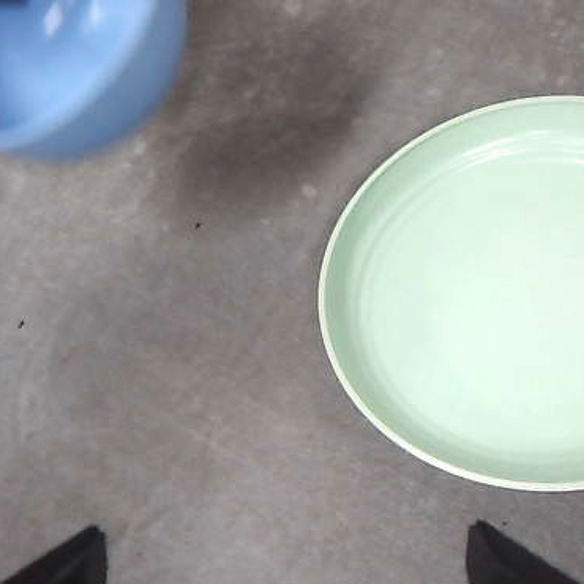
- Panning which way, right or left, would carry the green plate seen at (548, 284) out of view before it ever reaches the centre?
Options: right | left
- left
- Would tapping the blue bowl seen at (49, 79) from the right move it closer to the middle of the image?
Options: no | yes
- no
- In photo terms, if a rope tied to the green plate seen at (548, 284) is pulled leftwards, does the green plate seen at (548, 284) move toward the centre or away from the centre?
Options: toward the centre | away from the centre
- toward the centre
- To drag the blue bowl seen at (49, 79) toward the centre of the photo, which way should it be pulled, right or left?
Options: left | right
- right
